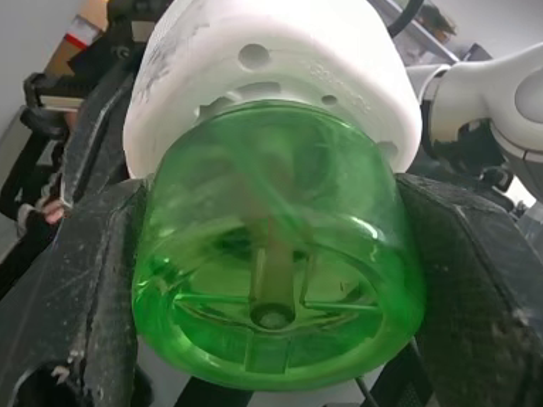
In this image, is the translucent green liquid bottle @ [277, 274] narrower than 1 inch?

No

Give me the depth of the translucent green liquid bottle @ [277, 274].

4 inches

